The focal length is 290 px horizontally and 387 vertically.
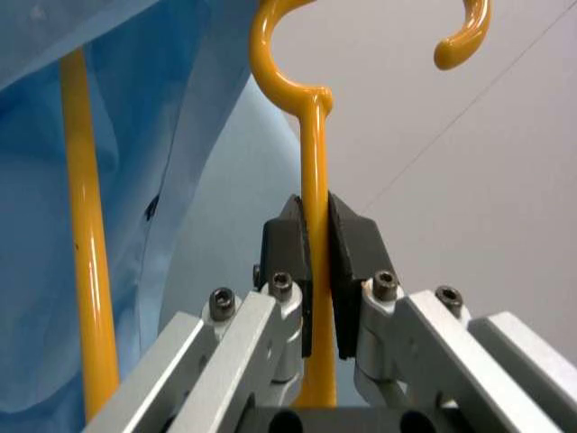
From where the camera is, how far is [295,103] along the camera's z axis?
5.17 inches

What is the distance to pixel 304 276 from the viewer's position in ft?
0.302

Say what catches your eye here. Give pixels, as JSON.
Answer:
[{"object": "yellow hanger", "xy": [313, 162]}]

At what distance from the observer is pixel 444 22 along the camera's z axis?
0.547 m

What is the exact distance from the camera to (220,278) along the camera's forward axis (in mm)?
516

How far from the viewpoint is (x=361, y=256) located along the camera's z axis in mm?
99

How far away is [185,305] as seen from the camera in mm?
522

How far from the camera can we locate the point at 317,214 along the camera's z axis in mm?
119

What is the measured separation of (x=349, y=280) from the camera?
93mm
